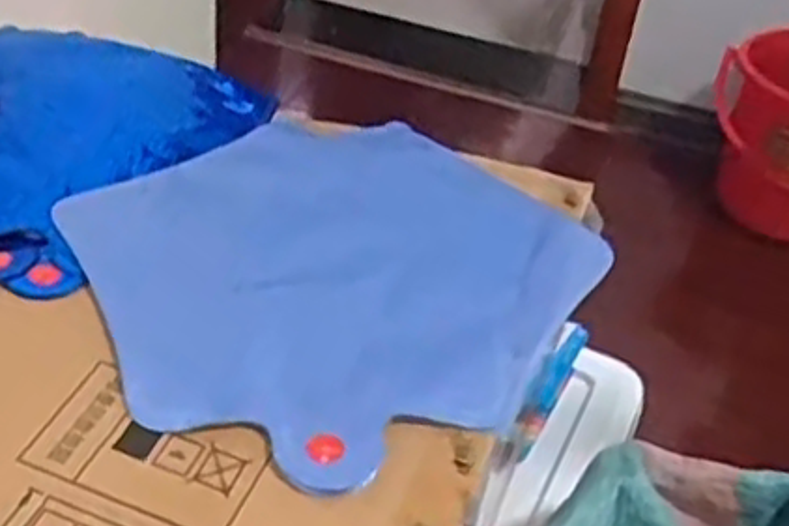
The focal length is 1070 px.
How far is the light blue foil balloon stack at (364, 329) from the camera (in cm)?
52.1
